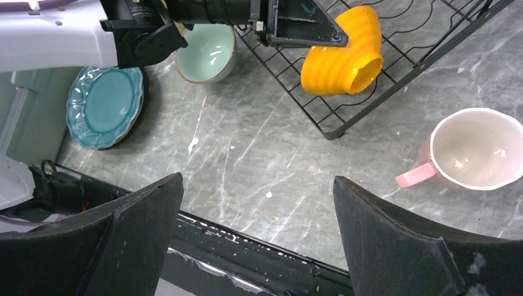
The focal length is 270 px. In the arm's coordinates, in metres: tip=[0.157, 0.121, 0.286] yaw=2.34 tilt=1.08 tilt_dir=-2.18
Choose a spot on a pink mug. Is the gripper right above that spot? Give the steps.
Pink mug: pixel (471, 150)
Spot straight below the gripper: (327, 189)
Gap right in the picture ~ 0.185 m
Gap up in the picture ~ 0.047 m
Picture right, in the arm's axes = (cos(yaw), sin(yaw)) = (cos(2.34), sin(2.34)) = (-0.696, 0.718)
Picture up, in the arm's axes = (-sin(yaw), cos(yaw)) = (-0.718, -0.696)
Move = gap right * picture right + gap up * picture up = 0.185 * (-0.696, 0.718) + 0.047 * (-0.718, -0.696) = (-0.163, 0.100) m
Goal = tip + move = (0.157, 0.121) + (-0.163, 0.100) = (-0.006, 0.221) m
Distance to move = sqrt((-0.163)**2 + 0.100**2) = 0.191 m
Lined up (within 0.02 m)? 0.191 >= 0.02, so no
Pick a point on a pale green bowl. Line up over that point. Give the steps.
Pale green bowl: pixel (206, 60)
Spot straight below the gripper: (327, 189)
Gap right in the picture ~ -0.205 m
Gap up in the picture ~ 0.236 m
Picture right, in the arm's axes = (cos(yaw), sin(yaw)) = (cos(2.34), sin(2.34)) = (-0.696, 0.718)
Picture up, in the arm's axes = (-sin(yaw), cos(yaw)) = (-0.718, -0.696)
Move = gap right * picture right + gap up * picture up = -0.205 * (-0.696, 0.718) + 0.236 * (-0.718, -0.696) = (-0.027, -0.311) m
Goal = tip + move = (0.157, 0.121) + (-0.027, -0.311) = (0.130, -0.190) m
Distance to move = sqrt((-0.027)**2 + (-0.311)**2) = 0.312 m
Lined up before the move (within 0.02 m)? 0.312 >= 0.02, so no
